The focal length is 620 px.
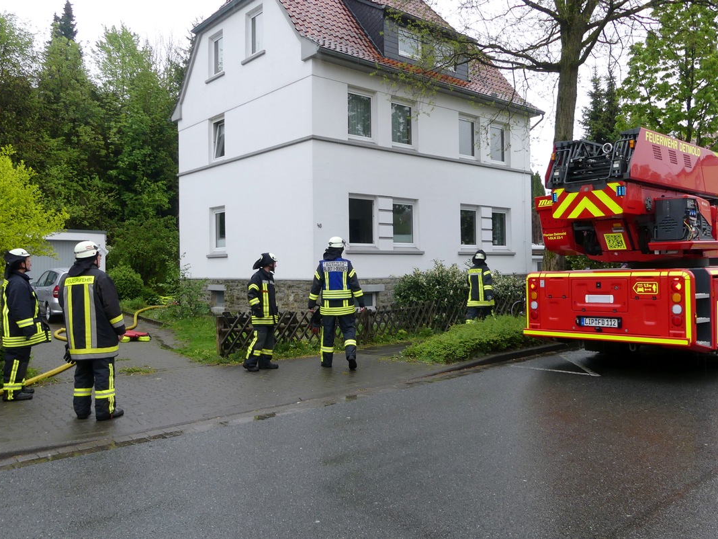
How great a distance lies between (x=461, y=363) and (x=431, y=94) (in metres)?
8.75

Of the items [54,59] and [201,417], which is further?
[54,59]

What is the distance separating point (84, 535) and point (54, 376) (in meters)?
5.85

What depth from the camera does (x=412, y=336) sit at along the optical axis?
13.0 meters

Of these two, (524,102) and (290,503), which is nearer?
(290,503)

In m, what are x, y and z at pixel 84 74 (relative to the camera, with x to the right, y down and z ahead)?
(-15.31, -10.84, 34.37)

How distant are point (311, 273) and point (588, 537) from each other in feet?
36.9

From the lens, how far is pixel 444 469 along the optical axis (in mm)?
4829

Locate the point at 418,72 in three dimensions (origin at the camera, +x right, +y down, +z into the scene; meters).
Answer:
(1.42, -4.73, 14.76)

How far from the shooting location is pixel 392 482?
457cm

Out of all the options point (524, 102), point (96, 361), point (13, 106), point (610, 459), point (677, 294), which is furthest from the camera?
point (13, 106)

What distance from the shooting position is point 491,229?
1928 centimetres

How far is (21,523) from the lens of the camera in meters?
3.97

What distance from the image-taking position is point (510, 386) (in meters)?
8.20

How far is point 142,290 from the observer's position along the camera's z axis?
2100 cm

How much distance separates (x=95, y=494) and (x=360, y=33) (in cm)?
1459

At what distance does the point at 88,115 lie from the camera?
1268 inches

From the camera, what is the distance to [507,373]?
922cm

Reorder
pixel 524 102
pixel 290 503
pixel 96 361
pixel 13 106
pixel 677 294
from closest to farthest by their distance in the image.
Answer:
pixel 290 503, pixel 96 361, pixel 677 294, pixel 524 102, pixel 13 106

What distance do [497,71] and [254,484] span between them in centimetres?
1916

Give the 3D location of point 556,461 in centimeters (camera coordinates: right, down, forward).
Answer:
(160, 155, 499)

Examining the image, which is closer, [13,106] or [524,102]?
[524,102]

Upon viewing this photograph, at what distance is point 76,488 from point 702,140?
19.5 metres
